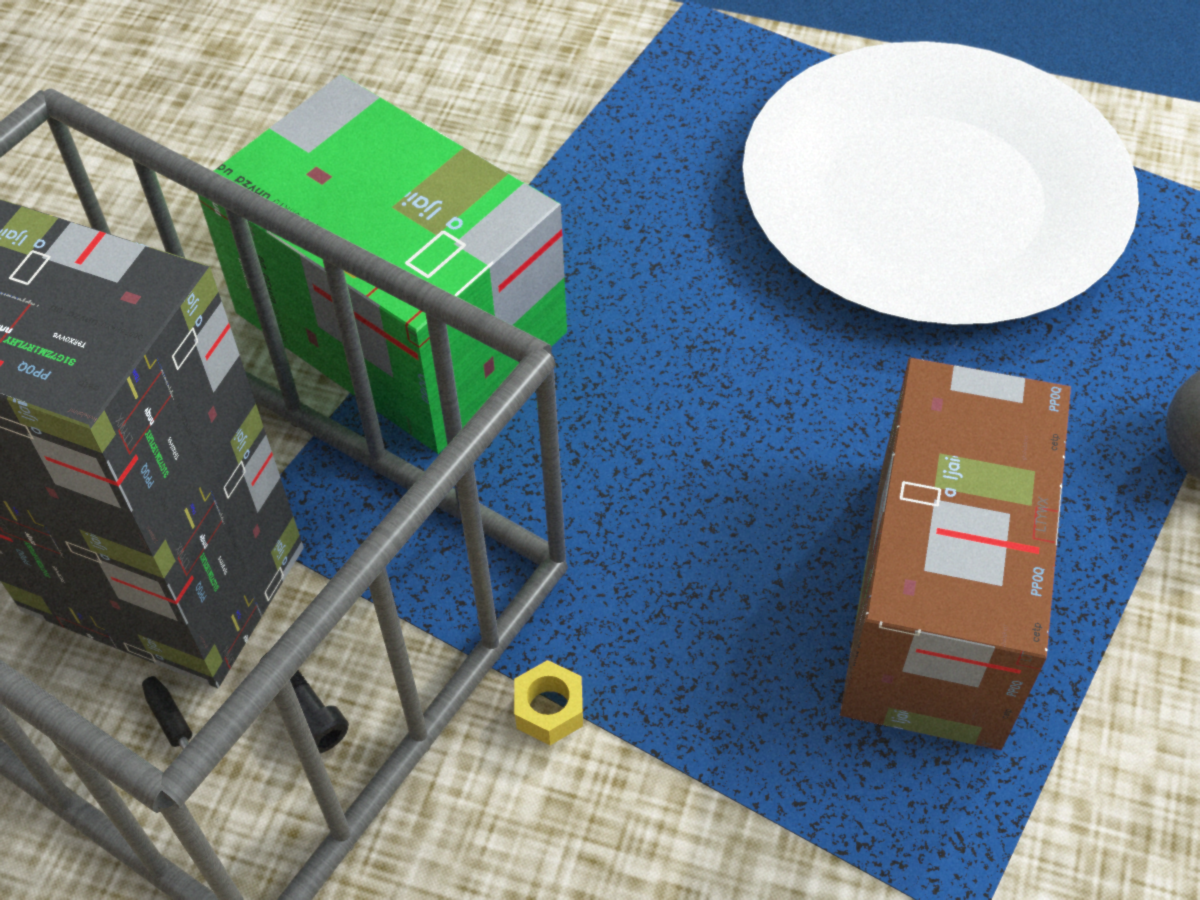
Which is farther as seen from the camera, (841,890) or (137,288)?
(841,890)

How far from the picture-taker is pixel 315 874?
550 mm

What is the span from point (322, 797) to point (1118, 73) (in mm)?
1957

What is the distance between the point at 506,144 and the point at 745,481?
234 millimetres

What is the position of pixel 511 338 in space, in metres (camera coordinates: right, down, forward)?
(-0.030, -0.037, 0.517)

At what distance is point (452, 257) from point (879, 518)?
198 millimetres

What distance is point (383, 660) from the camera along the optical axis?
61.2 centimetres

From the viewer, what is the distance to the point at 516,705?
584 millimetres

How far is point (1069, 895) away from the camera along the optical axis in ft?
1.820

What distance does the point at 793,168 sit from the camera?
2.454ft

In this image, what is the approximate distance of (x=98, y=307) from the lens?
48.6cm

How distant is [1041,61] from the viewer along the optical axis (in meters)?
2.189

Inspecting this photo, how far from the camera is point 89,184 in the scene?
0.629 meters

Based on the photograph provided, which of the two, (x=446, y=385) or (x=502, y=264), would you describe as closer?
(x=446, y=385)

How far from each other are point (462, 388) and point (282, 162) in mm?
122

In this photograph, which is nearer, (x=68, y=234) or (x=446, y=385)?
(x=68, y=234)

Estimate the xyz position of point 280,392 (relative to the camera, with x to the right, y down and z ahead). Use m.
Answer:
(-0.140, -0.025, 0.674)
